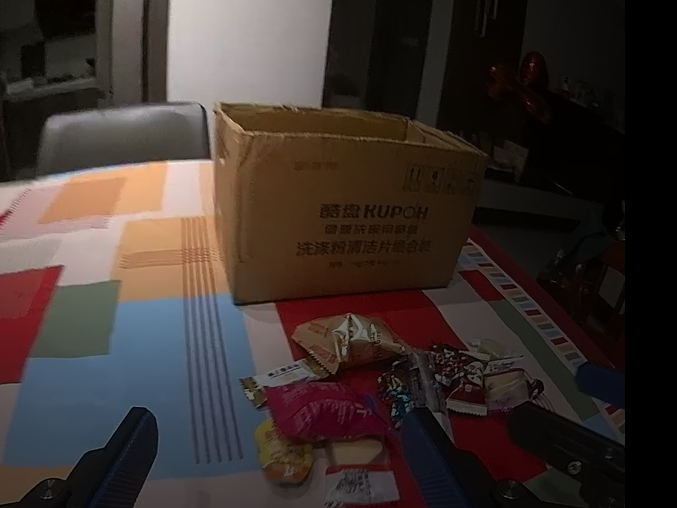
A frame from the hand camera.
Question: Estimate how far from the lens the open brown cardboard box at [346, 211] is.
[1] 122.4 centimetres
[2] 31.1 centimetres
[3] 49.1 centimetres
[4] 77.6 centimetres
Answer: [2]

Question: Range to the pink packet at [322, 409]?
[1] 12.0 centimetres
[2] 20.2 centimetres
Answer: [2]

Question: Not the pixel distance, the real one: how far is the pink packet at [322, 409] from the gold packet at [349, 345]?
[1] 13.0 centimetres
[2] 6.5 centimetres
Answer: [2]

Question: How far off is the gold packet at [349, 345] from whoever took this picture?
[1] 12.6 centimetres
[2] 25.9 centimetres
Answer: [2]

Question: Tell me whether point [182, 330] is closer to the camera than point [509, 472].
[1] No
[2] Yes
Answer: [1]

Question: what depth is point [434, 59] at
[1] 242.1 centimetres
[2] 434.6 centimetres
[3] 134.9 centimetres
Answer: [1]

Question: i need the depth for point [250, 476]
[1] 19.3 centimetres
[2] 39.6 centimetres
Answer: [1]

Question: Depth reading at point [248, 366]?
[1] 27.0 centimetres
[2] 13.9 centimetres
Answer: [1]

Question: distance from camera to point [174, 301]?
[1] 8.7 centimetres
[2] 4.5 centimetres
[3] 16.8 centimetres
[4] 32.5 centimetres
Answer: [4]

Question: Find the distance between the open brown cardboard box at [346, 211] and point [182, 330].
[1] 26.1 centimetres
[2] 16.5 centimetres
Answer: [2]

